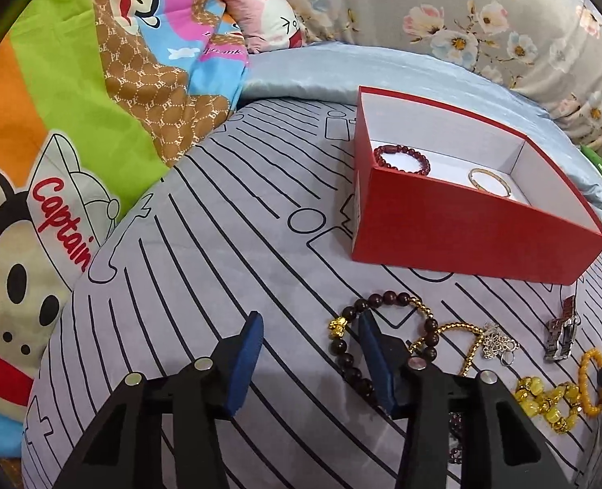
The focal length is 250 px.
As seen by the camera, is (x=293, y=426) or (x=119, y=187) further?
(x=119, y=187)

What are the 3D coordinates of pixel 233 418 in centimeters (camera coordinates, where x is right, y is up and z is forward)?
(-3.2, -8.1, 9.2)

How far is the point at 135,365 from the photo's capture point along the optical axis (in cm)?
10.3

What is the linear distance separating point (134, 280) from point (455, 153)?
343mm

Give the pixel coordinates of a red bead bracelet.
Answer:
(403,158)

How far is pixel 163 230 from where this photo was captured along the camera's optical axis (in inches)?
6.57

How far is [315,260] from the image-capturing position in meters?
0.151

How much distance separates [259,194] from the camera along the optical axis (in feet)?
0.631

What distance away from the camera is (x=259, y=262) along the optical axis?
0.150m

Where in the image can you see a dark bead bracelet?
(390, 299)

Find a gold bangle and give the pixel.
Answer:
(490,182)

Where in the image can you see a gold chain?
[468,336]

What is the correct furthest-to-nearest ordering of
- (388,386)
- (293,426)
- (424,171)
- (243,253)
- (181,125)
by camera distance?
(181,125)
(424,171)
(243,253)
(293,426)
(388,386)

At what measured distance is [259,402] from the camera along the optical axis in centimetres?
9.9

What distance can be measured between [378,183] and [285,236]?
0.076 m

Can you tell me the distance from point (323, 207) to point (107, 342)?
0.578ft

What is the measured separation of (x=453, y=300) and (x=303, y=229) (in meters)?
0.109

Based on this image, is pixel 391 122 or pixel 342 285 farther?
pixel 391 122

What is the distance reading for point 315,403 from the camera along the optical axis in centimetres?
9.9

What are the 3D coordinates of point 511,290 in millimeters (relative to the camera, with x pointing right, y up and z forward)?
(153, -33, 132)

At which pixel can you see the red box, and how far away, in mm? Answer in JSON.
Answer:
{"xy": [451, 239], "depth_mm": 121}

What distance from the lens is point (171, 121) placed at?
11.96 inches
